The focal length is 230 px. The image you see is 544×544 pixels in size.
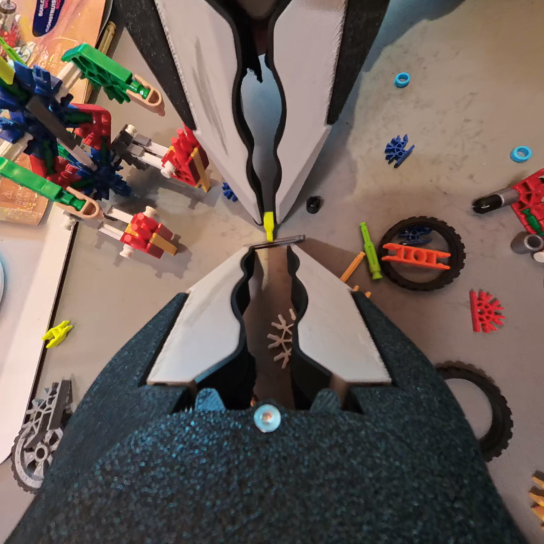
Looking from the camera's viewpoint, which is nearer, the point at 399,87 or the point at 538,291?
the point at 538,291

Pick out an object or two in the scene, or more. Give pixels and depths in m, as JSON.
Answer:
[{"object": "white snowflake-shaped connector", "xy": [282, 338], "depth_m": 0.140}]

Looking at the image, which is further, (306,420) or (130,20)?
(130,20)

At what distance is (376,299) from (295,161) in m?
0.093

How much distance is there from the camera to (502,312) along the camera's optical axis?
130 mm

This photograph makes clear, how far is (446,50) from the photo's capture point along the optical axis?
0.162 metres

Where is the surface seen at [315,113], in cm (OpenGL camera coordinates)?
(1.9, 6.8, -9.8)

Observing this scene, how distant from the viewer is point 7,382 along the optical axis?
16.1 cm

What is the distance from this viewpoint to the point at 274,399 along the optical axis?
13.8cm

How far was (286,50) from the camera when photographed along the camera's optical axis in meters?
0.084

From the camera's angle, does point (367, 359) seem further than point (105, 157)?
No

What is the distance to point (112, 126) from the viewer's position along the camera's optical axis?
0.193m

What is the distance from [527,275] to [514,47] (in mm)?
158

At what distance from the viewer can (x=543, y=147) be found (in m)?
0.142

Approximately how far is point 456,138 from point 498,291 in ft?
0.334

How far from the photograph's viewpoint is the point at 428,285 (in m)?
0.131

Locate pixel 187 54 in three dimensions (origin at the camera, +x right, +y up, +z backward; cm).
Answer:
(-3.2, 8.2, -8.6)

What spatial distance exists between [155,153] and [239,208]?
66 millimetres
